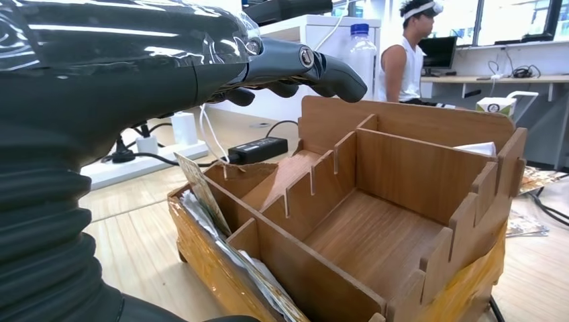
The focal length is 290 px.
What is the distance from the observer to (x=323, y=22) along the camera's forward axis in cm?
47.0

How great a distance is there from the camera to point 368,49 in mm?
466

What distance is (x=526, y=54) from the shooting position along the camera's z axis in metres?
1.71
